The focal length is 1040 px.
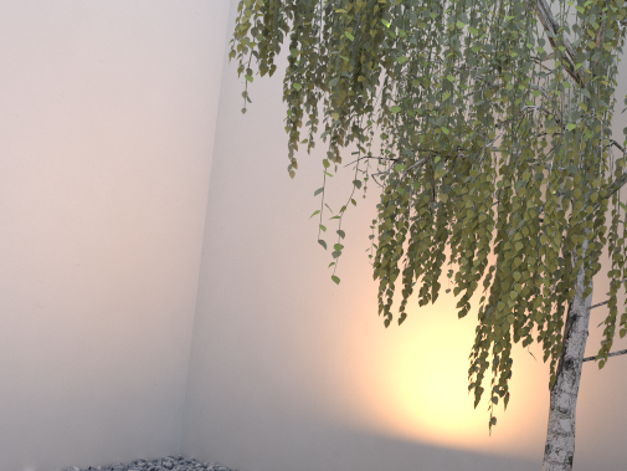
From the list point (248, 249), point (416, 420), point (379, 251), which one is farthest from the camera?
point (248, 249)

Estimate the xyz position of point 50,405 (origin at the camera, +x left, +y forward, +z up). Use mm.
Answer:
(1070, 4885, -737)

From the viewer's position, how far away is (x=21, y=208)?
4.74m

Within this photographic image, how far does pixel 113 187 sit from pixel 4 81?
0.65m

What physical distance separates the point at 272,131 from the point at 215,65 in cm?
48

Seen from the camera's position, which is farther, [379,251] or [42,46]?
[42,46]

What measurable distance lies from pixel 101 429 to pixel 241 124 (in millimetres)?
1539

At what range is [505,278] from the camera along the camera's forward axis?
237 centimetres

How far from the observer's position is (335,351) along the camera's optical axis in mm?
4830

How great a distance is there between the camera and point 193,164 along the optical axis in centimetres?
537

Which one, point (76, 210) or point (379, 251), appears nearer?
point (379, 251)

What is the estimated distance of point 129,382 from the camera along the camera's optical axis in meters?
5.17

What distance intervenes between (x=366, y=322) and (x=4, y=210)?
150 centimetres

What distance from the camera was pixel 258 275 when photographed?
17.0 ft

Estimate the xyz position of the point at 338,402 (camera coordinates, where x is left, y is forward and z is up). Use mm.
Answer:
(-120, 4793, -747)

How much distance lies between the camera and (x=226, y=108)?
17.8ft

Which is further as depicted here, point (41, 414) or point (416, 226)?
point (41, 414)

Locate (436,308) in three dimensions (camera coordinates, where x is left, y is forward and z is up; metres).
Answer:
(-0.52, 4.49, -0.31)

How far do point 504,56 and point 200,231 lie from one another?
9.78ft

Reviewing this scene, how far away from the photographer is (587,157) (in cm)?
270

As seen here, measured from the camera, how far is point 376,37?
9.30 ft

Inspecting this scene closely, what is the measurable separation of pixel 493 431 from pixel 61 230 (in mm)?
2033

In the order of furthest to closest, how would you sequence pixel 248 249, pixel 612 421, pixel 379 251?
pixel 248 249 → pixel 612 421 → pixel 379 251
